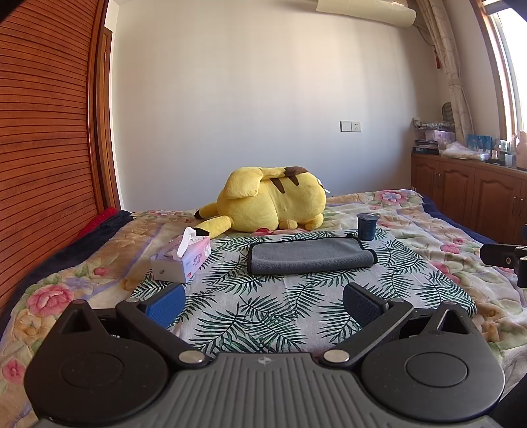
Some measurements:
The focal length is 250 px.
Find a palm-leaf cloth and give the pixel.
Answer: column 250, row 316
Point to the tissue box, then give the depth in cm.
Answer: column 183, row 260, 47.1 centimetres
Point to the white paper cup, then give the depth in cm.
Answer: Can't see any white paper cup.
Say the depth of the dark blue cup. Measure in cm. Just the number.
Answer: 63.6
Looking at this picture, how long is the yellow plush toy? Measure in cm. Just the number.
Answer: 37.5
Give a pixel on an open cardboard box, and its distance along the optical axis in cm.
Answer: No open cardboard box visible.
